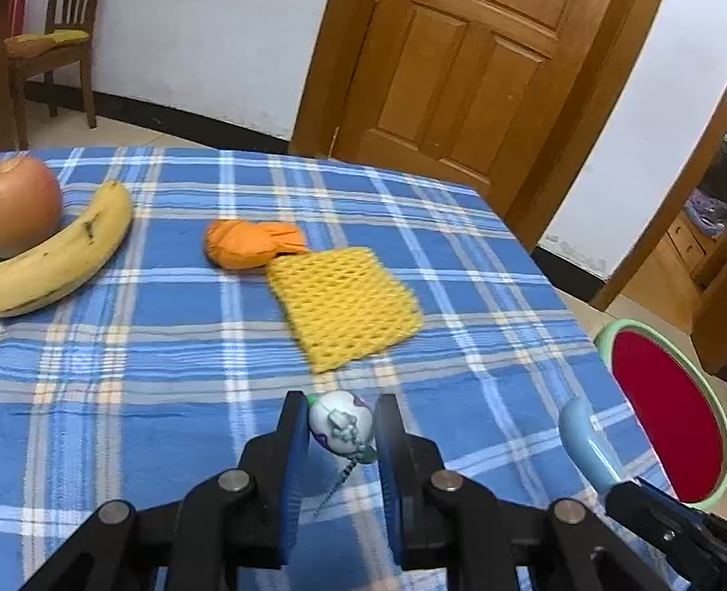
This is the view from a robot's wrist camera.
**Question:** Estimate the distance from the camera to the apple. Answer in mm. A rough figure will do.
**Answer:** about 163 mm

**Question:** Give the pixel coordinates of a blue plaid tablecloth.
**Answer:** [90, 393]

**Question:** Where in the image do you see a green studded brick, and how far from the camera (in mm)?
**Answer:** can't see any green studded brick

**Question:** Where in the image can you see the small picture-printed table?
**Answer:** can't see any small picture-printed table

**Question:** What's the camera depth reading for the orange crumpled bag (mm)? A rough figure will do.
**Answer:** about 230 mm

